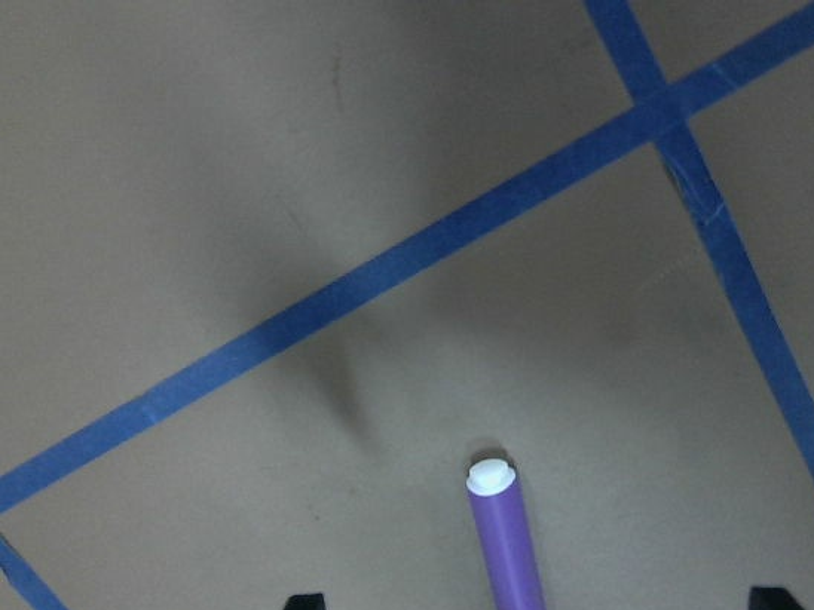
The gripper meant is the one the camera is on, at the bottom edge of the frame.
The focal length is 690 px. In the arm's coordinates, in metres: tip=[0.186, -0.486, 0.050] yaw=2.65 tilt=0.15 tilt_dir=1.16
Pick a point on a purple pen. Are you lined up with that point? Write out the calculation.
Purple pen: pixel (493, 489)
Where the gripper would land: (519, 508)
Offset right in the image: about -0.007 m
Offset up in the image: about 0.007 m
Image right, in the arm's axes = (cos(yaw), sin(yaw)) = (cos(2.65), sin(2.65)) = (-0.882, 0.472)
Image up, in the arm's axes = (-sin(yaw), cos(yaw)) = (-0.472, -0.882)
Move = offset right * image right + offset up * image up = -0.007 * (-0.882, 0.472) + 0.007 * (-0.472, -0.882) = (0.003, -0.009) m
New position = tip + move = (0.186, -0.486) + (0.003, -0.009) = (0.189, -0.495) m
Length of the move = sqrt(0.003^2 + (-0.009)^2) = 0.009 m
Lined up (within 0.02 m)? 0.009 < 0.02, so yes
